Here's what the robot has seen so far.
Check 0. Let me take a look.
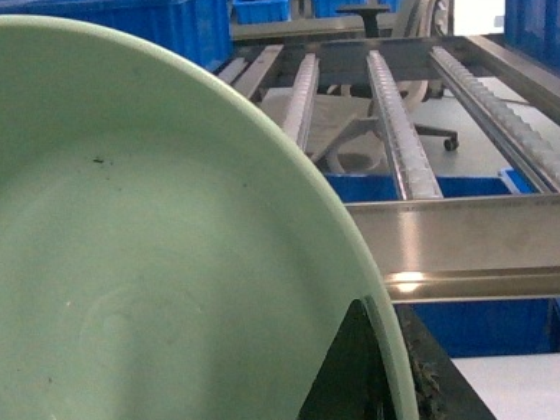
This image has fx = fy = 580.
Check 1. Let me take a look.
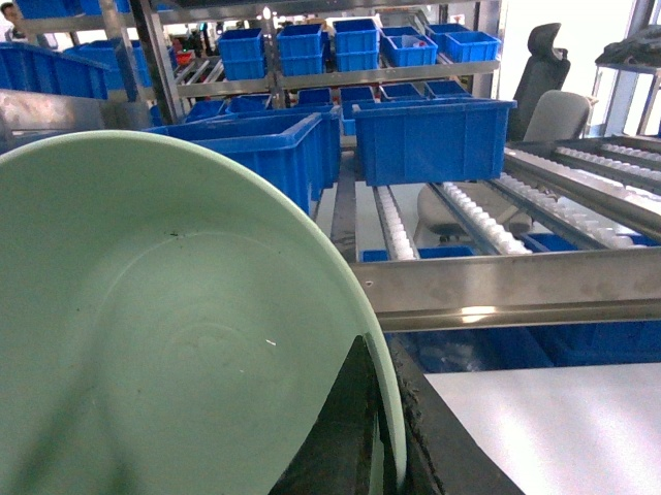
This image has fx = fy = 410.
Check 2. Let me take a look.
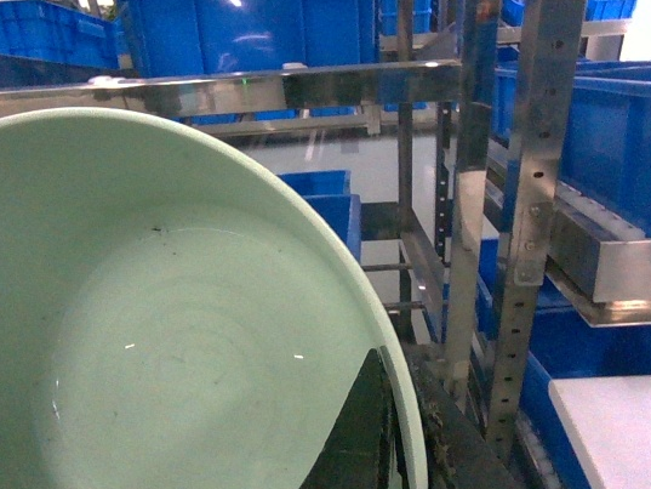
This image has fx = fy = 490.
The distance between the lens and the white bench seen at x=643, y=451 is 20.5 inches.
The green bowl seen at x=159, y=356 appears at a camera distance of 4.7 inches.
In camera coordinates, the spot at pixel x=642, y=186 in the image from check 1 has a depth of 37.9 inches.
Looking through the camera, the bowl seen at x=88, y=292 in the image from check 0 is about 5.1 inches away.
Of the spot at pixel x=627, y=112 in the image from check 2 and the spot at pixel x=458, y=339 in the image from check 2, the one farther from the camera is the spot at pixel x=458, y=339 in the image from check 2.
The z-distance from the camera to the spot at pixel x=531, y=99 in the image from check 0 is 34.6 inches.
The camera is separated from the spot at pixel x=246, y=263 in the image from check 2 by 4.4 inches.
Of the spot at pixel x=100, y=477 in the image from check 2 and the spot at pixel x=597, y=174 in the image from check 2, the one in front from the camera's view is the spot at pixel x=100, y=477 in the image from check 2.
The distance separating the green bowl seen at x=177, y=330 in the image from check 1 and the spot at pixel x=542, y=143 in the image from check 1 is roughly 57.6 inches.
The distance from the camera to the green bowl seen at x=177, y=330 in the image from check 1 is 4.8 inches.
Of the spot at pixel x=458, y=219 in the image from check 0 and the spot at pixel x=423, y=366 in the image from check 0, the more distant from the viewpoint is the spot at pixel x=458, y=219 in the image from check 0.
